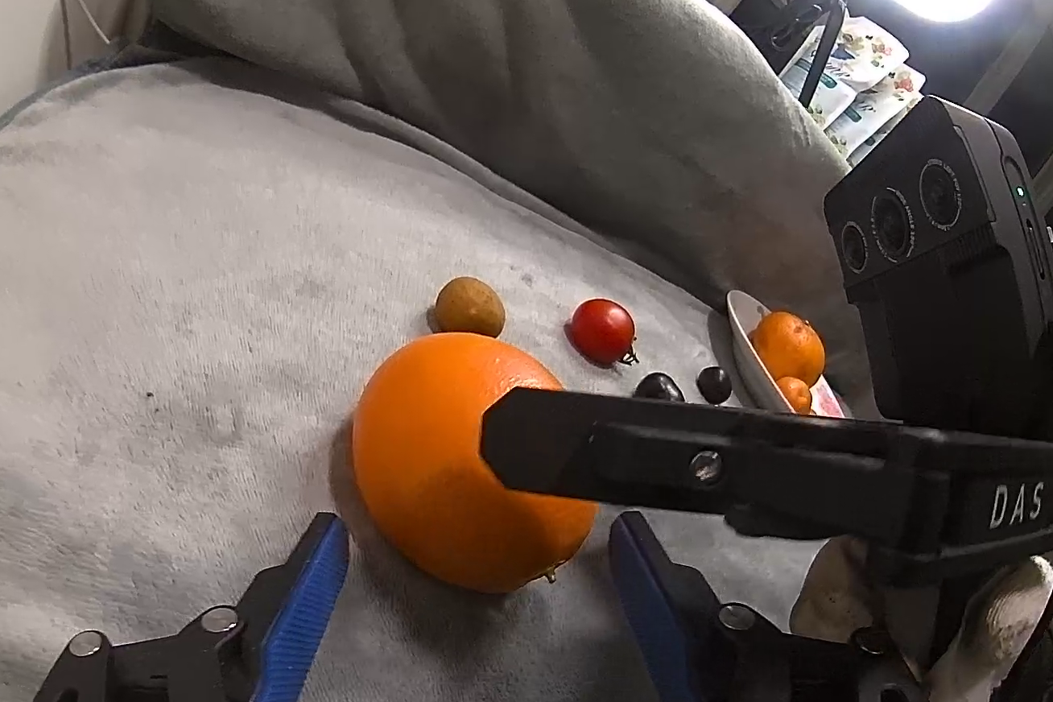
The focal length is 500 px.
Input: Can the camera see the red tomato right now?
Output: Yep
Input: Locate the brown longan-like fruit and estimate the distance from the camera (centimeters).
Output: (468, 308), 19.4 cm
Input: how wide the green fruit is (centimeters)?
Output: Green fruit not visible
Input: How far is the white dish from where the picture was taken (centimeters)?
Output: 32.2
